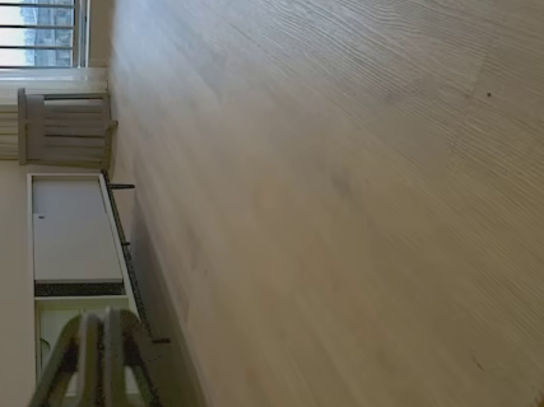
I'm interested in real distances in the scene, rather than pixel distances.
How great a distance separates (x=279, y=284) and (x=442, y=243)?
540 mm

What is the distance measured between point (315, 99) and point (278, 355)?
1.727 feet

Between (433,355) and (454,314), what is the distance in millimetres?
68

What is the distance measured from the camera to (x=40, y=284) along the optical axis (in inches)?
78.15

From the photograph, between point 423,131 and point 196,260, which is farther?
point 196,260

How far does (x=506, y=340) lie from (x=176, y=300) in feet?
5.185

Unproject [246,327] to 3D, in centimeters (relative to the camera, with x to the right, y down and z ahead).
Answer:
(-6.1, 29.6, 153.0)

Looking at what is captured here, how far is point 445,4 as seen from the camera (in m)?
0.836

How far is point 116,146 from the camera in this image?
11.576 ft

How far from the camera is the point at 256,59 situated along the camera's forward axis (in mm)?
1433

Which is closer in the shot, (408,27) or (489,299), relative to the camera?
(489,299)

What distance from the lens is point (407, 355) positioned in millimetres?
917

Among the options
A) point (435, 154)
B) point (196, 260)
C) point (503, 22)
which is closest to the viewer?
point (503, 22)

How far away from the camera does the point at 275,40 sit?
1.334 meters

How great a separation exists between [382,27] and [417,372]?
47.4 cm

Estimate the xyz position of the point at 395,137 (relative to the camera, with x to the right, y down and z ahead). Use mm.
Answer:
(160, -88, 944)

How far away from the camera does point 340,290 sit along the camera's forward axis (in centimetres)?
109.2

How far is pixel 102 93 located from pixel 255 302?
2.529 metres

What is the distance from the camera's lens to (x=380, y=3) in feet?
3.192

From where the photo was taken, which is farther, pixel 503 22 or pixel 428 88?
pixel 428 88

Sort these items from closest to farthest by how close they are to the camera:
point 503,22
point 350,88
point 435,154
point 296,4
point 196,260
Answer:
point 503,22, point 435,154, point 350,88, point 296,4, point 196,260

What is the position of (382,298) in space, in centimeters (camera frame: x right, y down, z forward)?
(15.1, 13.7, 97.1)

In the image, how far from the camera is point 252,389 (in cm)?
150.1
